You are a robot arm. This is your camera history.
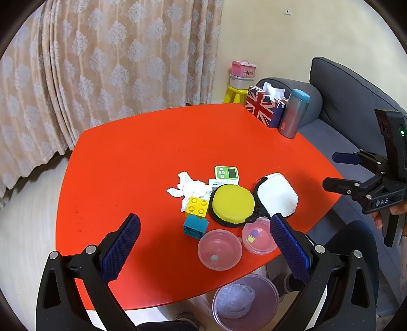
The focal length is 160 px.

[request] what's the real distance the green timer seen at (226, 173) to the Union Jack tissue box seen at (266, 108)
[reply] approx. 0.314 m
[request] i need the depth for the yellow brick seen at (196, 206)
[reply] approx. 0.242 m
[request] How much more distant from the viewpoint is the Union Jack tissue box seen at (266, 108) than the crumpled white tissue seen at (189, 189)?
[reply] approx. 0.201 m
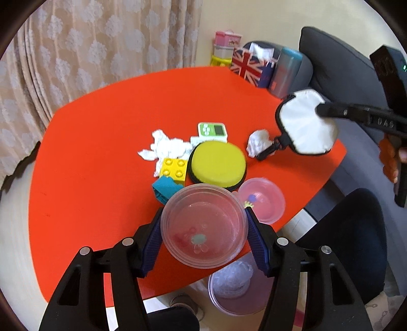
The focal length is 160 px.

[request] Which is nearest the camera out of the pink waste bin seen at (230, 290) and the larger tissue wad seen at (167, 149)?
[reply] the larger tissue wad
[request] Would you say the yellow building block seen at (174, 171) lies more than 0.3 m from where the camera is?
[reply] no
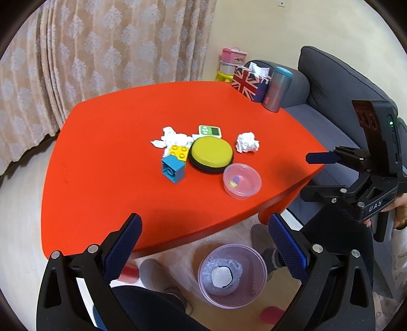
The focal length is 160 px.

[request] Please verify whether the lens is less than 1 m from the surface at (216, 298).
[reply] yes
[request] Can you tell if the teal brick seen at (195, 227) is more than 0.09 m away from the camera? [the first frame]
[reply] yes
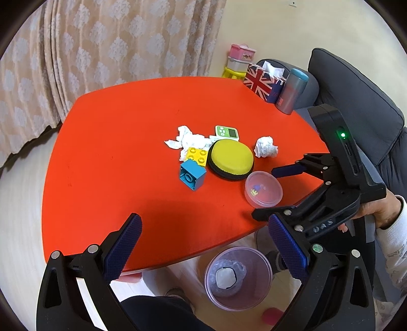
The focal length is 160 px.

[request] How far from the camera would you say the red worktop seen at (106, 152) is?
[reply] approx. 0.233 m
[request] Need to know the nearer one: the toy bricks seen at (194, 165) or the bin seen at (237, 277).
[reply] the toy bricks
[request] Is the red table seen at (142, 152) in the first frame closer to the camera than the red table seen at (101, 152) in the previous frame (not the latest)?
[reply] no
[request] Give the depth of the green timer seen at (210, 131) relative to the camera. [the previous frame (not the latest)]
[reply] approx. 0.329 m
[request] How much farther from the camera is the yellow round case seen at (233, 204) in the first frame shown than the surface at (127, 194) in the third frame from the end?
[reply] 0.058 m
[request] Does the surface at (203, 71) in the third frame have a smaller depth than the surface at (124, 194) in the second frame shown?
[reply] no
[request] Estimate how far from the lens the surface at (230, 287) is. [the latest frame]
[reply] approx. 0.470 m
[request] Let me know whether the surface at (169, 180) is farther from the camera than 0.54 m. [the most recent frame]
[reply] no
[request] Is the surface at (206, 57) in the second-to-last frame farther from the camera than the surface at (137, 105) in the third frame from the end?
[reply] yes
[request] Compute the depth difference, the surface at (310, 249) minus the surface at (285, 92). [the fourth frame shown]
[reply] approx. -0.349 m
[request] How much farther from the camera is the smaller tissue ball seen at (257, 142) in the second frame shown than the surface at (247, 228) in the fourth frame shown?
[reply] 0.032 m
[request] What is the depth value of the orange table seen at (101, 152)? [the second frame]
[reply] approx. 0.215 m
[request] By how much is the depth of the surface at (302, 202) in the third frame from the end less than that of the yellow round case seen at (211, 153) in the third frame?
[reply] 0.052 m
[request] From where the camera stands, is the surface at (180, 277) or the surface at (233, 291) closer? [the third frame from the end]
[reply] the surface at (180, 277)
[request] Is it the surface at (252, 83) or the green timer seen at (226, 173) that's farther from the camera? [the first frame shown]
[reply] the surface at (252, 83)
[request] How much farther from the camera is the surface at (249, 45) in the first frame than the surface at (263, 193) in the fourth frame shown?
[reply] 0.895 m
